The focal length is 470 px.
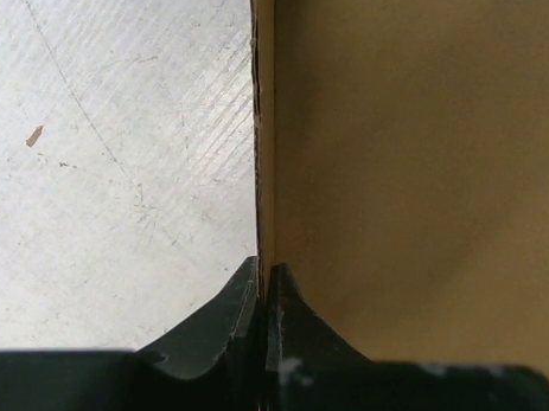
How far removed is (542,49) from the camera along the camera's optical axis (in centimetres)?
14.2

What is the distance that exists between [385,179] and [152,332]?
140 mm

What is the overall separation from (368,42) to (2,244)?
194 mm

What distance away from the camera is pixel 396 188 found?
0.530 ft

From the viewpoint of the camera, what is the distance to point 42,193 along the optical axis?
0.707ft

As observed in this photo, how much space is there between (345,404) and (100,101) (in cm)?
19.3

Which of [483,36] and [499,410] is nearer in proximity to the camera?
[499,410]

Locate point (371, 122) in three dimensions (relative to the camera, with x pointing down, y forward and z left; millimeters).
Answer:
(-27, 154, -32)

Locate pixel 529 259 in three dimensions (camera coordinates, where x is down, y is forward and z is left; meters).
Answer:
(0.020, 0.168, -0.094)

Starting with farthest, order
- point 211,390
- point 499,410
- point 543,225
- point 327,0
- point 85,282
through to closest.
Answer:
point 85,282
point 543,225
point 327,0
point 211,390
point 499,410

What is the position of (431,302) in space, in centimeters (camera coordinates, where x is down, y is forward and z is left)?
(3.8, 17.7, -6.0)

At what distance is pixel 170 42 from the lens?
0.186 meters

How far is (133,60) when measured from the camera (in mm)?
191

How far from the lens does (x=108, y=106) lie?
198 mm

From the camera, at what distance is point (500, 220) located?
0.535ft

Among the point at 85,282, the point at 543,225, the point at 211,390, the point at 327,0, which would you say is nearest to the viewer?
the point at 211,390

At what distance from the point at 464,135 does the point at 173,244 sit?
0.130 meters

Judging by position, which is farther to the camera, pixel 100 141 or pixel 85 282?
pixel 85 282

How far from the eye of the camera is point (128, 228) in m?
0.214

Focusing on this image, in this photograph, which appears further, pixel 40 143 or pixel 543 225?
pixel 40 143

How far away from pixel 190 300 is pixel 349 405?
197 mm

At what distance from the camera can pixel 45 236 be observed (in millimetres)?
222

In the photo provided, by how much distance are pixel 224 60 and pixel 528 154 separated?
116 millimetres
